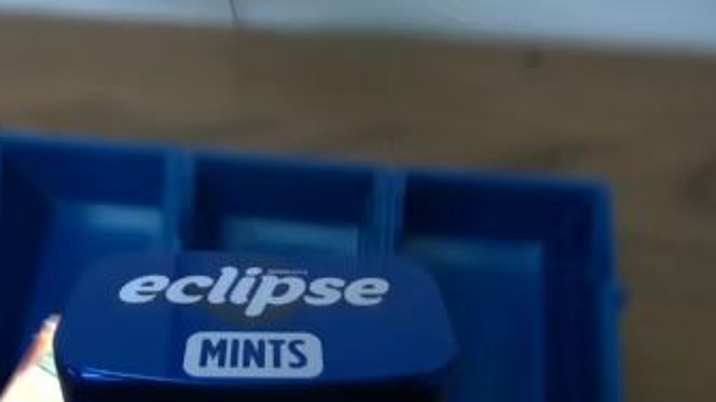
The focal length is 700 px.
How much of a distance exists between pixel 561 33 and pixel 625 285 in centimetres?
14.8

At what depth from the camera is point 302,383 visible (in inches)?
2.37

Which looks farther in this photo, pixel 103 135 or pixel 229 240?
pixel 103 135

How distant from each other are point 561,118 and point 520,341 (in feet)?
0.459

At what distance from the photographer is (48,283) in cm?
37.1

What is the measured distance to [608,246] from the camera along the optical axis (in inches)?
12.72

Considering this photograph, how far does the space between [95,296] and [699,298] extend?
0.400 m

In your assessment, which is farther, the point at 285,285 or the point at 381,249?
the point at 381,249

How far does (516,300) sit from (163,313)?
0.346m

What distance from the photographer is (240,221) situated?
38.2cm

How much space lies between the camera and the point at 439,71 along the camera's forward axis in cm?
44.7

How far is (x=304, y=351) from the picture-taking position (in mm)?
63

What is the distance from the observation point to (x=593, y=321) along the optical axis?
32.0cm

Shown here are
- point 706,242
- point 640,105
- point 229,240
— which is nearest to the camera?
point 229,240

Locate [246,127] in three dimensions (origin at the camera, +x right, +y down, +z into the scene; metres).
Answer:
(-0.069, -0.045, 0.425)

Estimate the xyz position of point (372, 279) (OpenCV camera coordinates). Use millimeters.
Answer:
(1, 8, 71)

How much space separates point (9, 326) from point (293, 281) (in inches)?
12.79

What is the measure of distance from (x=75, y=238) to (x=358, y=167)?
172 mm

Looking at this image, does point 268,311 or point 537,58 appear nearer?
point 268,311

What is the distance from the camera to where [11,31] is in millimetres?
441

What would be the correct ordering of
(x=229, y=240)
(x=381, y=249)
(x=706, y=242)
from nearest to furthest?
(x=381, y=249) → (x=229, y=240) → (x=706, y=242)

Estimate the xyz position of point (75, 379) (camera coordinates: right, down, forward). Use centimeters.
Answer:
(-2.5, 1.6, 5.9)

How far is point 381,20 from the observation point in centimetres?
42.6
